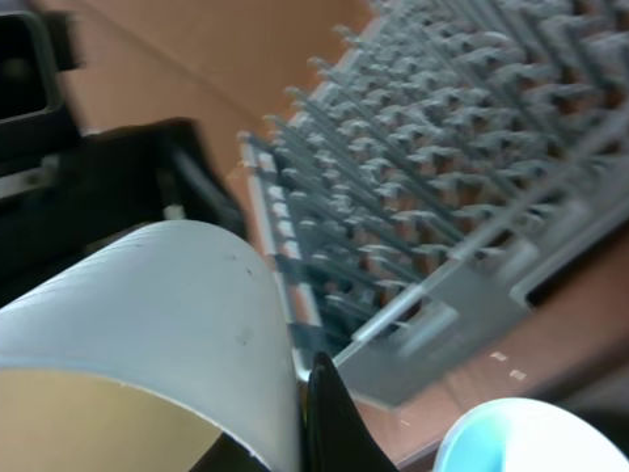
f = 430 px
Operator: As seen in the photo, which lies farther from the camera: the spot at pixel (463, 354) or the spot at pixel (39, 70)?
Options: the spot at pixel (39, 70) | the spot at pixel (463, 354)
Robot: the spot at pixel (463, 354)
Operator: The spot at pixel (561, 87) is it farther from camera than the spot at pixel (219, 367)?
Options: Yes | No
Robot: Yes
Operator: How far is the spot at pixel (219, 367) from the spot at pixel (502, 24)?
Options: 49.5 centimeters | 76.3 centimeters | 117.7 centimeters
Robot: 49.5 centimeters
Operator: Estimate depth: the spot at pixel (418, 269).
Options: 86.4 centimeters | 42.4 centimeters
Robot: 42.4 centimeters
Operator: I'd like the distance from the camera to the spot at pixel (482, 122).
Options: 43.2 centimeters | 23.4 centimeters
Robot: 43.2 centimeters
